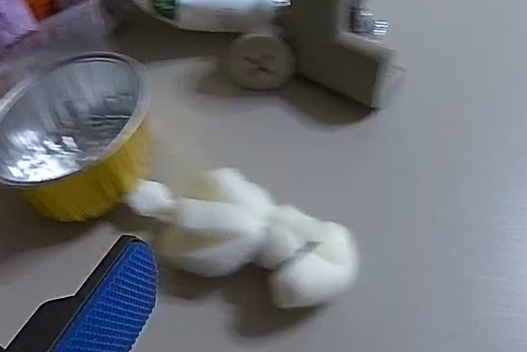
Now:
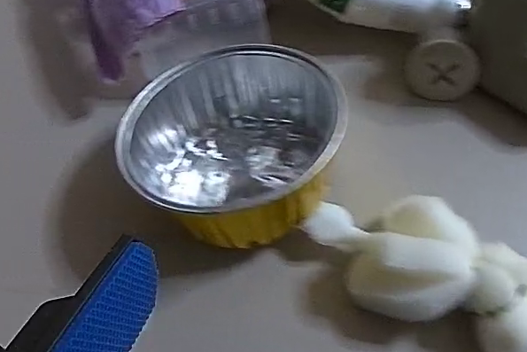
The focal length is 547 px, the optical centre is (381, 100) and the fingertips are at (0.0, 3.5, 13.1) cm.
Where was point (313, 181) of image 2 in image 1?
[122, 162]
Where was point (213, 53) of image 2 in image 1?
[57, 64]
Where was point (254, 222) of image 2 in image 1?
[78, 198]
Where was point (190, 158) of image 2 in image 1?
[49, 154]
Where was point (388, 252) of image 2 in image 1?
[185, 216]
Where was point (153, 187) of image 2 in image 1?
[14, 178]
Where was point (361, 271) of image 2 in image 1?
[173, 236]
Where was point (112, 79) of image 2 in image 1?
out of view
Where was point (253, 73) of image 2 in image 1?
[91, 77]
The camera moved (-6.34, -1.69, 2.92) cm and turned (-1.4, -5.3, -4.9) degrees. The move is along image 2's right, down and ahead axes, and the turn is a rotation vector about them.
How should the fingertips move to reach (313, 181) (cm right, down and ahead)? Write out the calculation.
Same point in image 1: (122, 162)
Lens distortion: too large to triangulate
Depth ≈ 17.6 cm
Right of the camera = (x - centre x) · depth / focal length = (313 - 381) · 17.6 / 547 = -2.2 cm
Down from the camera = (y - centre y) · depth / focal length = (181 - 100) · 17.6 / 547 = 2.6 cm
From the fingertips = (right, down, depth) - fingertips = (-2.2, 2.6, 17.6) - (0.0, 3.5, 13.1) = (-2.2, -0.9, 4.5) cm
Between the fingers? no
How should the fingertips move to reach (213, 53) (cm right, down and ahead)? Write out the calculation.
Same point in image 1: (57, 64)
Lens distortion: too large to triangulate
Depth ≈ 21.5 cm
Right of the camera ≈ -6.9 cm
Down from the camera ≈ -1.9 cm
From the fingertips = (right, down, depth) - fingertips = (-6.9, -1.9, 21.5) - (0.0, 3.5, 13.1) = (-6.9, -5.4, 8.4) cm
Between the fingers? no
